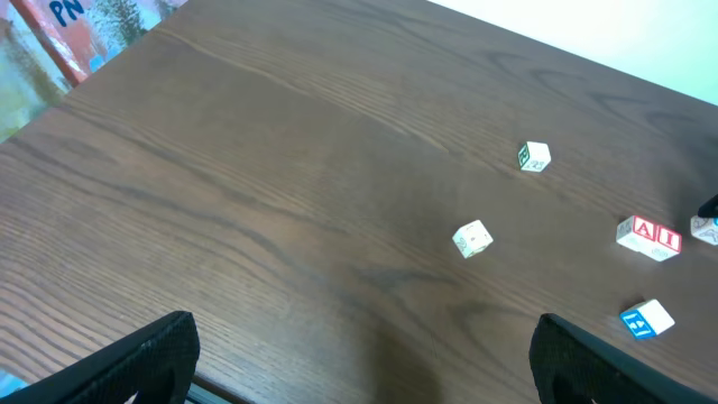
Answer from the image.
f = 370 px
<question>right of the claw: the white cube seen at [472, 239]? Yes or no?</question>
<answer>Yes</answer>
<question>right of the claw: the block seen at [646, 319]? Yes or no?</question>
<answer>Yes</answer>
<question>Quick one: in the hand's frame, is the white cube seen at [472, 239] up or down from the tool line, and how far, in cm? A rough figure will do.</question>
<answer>down 15</answer>
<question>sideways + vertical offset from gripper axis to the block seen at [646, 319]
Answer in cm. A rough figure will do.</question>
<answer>right 31 and down 22</answer>
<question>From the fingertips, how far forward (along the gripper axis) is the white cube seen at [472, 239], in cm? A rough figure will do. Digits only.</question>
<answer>29</answer>
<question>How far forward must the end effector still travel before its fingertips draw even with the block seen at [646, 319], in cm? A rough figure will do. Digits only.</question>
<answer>23</answer>
